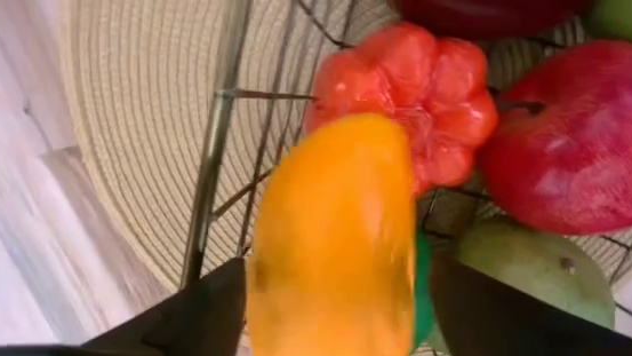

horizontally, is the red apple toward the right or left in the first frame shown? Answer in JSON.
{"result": "right"}
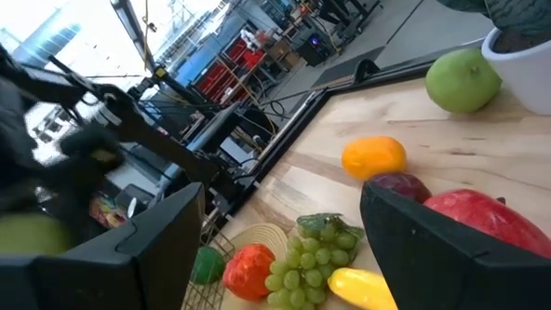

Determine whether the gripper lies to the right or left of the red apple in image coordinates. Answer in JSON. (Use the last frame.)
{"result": "left"}
